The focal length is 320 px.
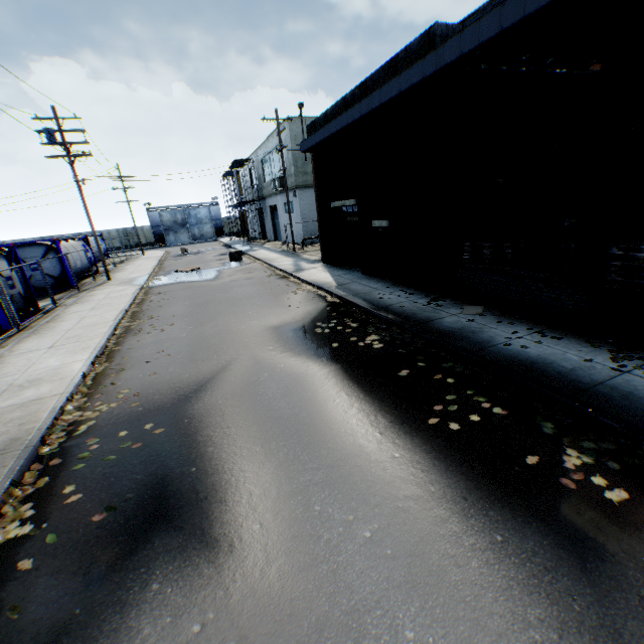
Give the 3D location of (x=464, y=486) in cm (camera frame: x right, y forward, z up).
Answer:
(167, 379, -193)

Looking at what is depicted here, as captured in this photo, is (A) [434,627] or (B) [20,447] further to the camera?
(B) [20,447]

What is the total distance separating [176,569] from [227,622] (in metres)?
0.81

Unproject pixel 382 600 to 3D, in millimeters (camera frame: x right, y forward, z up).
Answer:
(528, 2791, -2412)

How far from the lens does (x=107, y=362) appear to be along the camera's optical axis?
8461 millimetres

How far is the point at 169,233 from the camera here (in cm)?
5494

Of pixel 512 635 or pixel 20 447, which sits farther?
pixel 20 447

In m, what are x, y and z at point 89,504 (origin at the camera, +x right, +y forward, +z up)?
(-2.97, 4.11, -2.33)

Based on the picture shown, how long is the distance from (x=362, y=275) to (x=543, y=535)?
1225 cm

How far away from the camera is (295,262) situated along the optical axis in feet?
67.5

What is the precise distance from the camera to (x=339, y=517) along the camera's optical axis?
3.57 meters

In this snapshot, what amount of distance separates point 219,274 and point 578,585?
2038 cm

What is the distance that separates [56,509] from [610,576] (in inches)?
236

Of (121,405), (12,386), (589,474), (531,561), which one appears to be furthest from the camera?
(12,386)

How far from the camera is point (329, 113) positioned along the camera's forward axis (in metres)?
14.3

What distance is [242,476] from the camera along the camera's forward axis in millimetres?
4289

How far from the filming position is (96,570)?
330 cm

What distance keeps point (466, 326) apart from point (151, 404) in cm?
715

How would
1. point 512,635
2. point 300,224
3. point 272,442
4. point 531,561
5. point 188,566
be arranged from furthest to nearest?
1. point 300,224
2. point 272,442
3. point 188,566
4. point 531,561
5. point 512,635

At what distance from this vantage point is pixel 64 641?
9.02 feet

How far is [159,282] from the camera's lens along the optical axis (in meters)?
19.9

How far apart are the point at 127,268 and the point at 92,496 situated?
90.6 feet

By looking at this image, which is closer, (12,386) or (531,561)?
(531,561)
